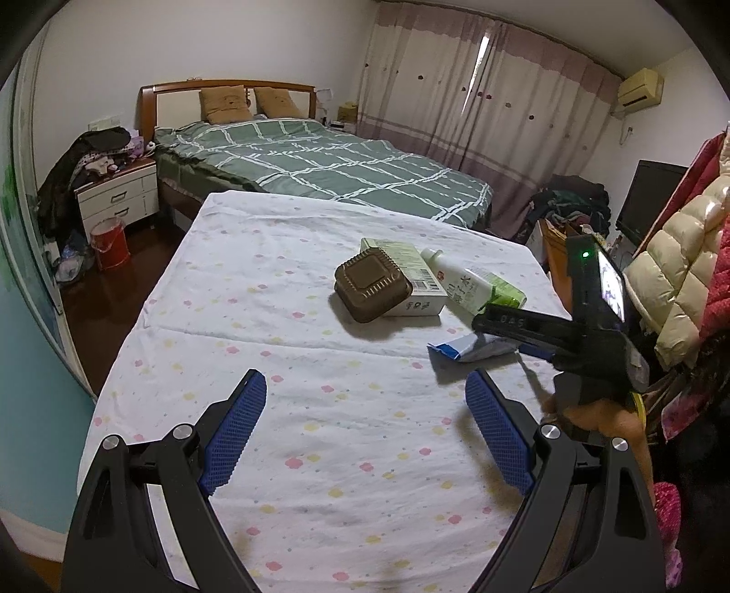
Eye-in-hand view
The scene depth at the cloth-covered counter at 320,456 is 0.6 ft.
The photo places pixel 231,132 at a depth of 5.1 ft.
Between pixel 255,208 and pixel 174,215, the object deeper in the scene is pixel 174,215.
